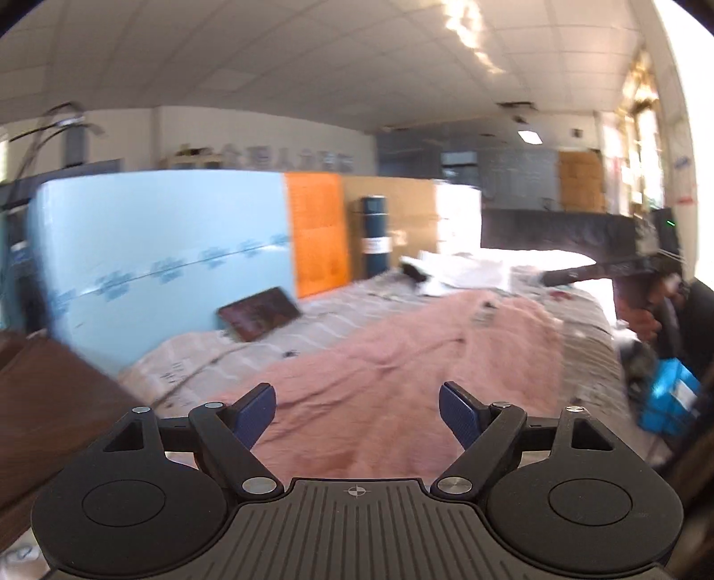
Prompt: Can you tell how far the light blue panel at (156,254) is from the camera? Measure in inches. Tell me briefly.
Response: 14.8 inches or so.

Prompt: depth check: the pale patterned cover at (191,356) beyond the tablet at (258,318)? True or false?
Response: false

Prompt: Between the pink garment at (401,370) and the tablet at (258,318), how far is it? Measure in inches. Answer in a sentence.
Response: It's about 10.8 inches.

